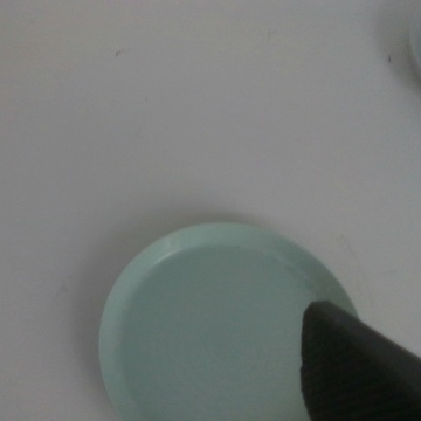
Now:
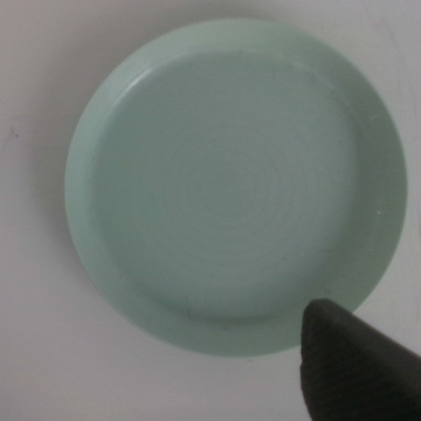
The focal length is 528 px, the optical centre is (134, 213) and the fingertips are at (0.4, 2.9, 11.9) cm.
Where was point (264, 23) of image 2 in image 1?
[255, 228]
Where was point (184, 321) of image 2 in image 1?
out of view
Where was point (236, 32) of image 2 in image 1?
[235, 232]
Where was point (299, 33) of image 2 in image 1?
[280, 237]
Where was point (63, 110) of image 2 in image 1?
[104, 274]
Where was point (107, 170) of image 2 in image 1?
[133, 322]
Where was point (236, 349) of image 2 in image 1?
out of view
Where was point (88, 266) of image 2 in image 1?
[111, 394]
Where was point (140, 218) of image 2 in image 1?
[156, 362]
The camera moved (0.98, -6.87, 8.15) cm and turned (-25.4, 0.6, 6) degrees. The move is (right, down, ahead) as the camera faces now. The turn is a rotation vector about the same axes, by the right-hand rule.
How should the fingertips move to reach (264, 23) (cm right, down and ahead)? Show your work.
Match in image 1: (255, 228)
Lens distortion: small
With the camera's turn undone = (255, 228) rotated by (25.4, -0.6, -6) degrees = (248, -33)
Parallax in y = -33 - 23 = -56 px
Pixels from centre = -33 - 213 = -246 px
Depth = (focal length × move down - pixels from centre × move ahead) / parallax = (528 × (-6.87) - (-246) × 8.15) / (-56) = (-3627.36 - (-2004.9)) / (-56) = -1622.46 / (-56) = 29.0 cm
Right of the camera = (x - centre x) × depth / focal length = (264 - 134) × 29.0 / 528 = 7.1 cm
Down from the camera = (y - centre y) × depth / focal length = (23 - 213) × 29.0 / 528 = -10.4 cm
From the fingertips = (right, down, depth) - fingertips = (7.1, -10.4, 29.0) - (0.4, 2.9, 11.9) = (6.7, -13.3, 17.1) cm
Between the fingers? no
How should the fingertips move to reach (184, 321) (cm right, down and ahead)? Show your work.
Match in image 1: out of view, so can't triangulate
Depth by eye ≈ 29.2 cm
Right of the camera = (x - centre x) × depth / focal length = (184 - 134) × 29.2 / 528 = 2.8 cm
Down from the camera = (y - centre y) × depth / focal length = (321 - 213) × 29.2 / 528 = 6.0 cm
From the fingertips = (right, down, depth) - fingertips = (2.8, 6.0, 29.2) - (0.4, 2.9, 11.9) = (2.4, 3.1, 17.3) cm
Between the fingers? no
